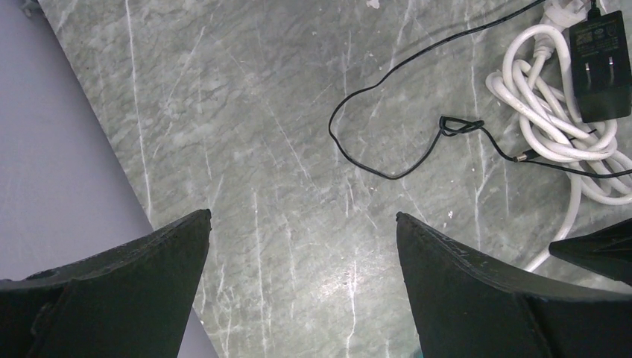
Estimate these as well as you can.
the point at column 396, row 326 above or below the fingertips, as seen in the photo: Below.
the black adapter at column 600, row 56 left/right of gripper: Right.
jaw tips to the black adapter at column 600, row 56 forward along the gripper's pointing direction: 6.1 inches.
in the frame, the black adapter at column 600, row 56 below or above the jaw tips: Above.
